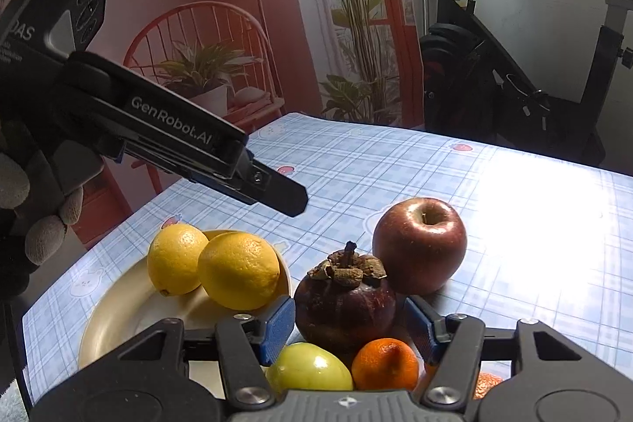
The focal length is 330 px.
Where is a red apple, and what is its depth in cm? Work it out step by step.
Location: (419, 245)
Edge pixels: (398, 202), (443, 285)
Span in the image = √((443 - 398)² + (285 - 202)²) = 94 px
True span ≈ 6.0 cm
Depth = focal length · true span / span in the image = 330 · 6.0 / 94 = 21.1 cm
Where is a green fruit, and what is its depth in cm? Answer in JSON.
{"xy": [308, 367], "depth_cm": 14.3}
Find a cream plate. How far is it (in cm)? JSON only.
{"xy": [117, 326], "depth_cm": 22.4}
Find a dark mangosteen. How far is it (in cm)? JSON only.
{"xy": [345, 305], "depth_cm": 17.2}
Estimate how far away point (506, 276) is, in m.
0.219
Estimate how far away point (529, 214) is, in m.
0.265
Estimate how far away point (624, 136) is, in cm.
78.2
